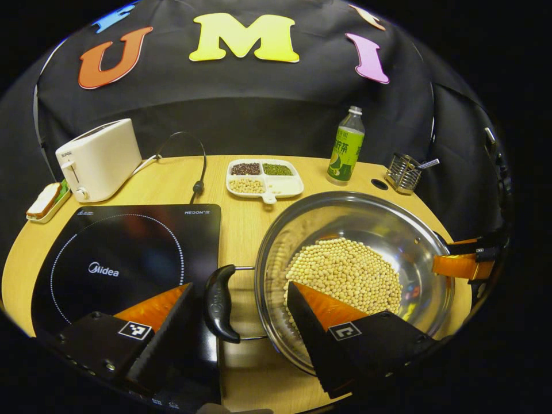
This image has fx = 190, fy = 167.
estimated 3D distance, the point at x=299, y=216 to the point at x=240, y=134: 43 centimeters
the green-labelled bottle camera depth: 35 centimeters
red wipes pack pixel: no red wipes pack in view
round stainless-steel pot (x, y): x=358, y=269
depth of the cream toaster: 21 centimeters
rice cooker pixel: not in this picture
